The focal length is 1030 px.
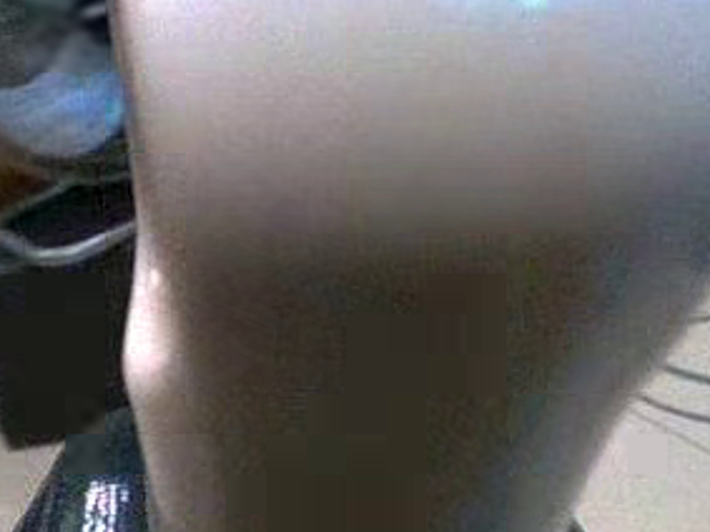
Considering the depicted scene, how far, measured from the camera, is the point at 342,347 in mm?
57

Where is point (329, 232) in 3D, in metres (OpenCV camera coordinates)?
(-0.001, -0.002, 0.054)

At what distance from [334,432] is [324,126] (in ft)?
0.058

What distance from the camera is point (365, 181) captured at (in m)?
0.054

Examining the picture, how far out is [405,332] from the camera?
5.8 cm

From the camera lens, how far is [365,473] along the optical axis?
0.198 ft

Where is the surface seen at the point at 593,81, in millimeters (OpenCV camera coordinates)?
(12, -10, 58)

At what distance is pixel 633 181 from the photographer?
60mm

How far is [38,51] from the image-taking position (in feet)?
3.946

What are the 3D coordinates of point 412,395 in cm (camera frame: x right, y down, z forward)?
(0.3, 0.7, 5.9)

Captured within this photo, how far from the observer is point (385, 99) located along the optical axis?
5.3cm

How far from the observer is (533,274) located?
2.31 inches

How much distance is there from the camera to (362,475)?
0.060m
